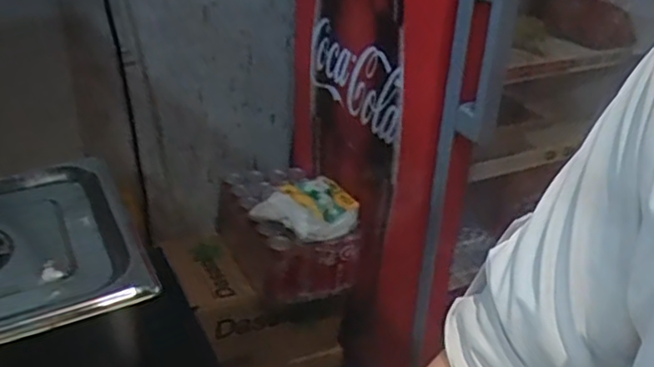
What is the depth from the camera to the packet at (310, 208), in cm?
140.6
